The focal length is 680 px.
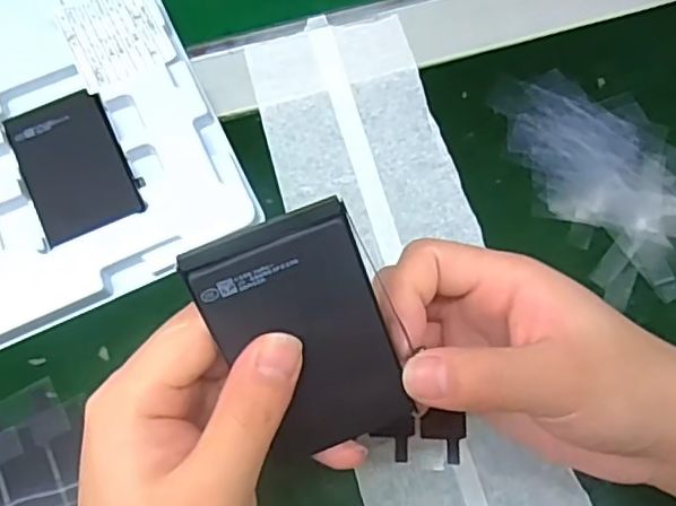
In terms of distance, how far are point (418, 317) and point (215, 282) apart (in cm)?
7.0

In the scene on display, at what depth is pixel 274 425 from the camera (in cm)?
19.4

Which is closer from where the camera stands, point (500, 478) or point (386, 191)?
point (500, 478)

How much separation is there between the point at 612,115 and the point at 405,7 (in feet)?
0.421

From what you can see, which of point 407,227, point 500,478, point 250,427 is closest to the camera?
point 250,427

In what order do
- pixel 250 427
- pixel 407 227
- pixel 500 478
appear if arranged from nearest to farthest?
pixel 250 427, pixel 500 478, pixel 407 227

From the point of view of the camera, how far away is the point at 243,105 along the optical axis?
36.3cm

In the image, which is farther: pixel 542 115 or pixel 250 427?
pixel 542 115

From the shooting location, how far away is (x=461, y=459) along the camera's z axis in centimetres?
29.6

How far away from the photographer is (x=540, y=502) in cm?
28.8

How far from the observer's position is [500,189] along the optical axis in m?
0.343

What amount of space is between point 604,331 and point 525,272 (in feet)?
0.103

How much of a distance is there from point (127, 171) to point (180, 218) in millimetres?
40

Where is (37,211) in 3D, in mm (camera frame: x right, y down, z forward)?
(-149, -20, 336)

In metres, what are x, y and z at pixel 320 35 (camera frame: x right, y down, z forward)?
(-0.010, -0.121, 0.376)

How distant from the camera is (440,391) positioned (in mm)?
206

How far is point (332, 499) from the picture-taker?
0.948 feet

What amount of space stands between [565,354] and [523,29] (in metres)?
0.225

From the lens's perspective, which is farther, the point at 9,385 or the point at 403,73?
the point at 403,73

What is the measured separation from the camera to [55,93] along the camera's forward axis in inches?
14.04

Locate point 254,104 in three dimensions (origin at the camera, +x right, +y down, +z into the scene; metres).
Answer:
(-0.045, -0.080, 0.364)

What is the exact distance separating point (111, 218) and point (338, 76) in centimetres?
14.1

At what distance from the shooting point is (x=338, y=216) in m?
0.190
